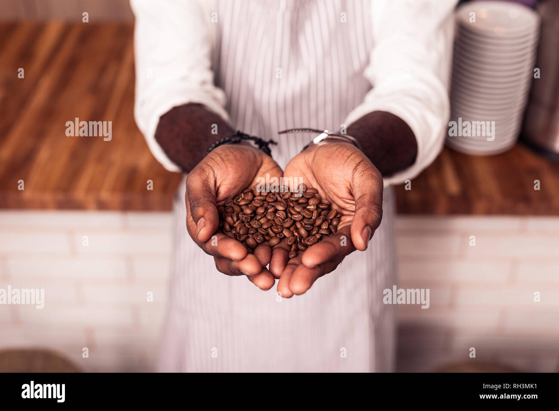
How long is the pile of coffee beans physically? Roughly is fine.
11 centimetres
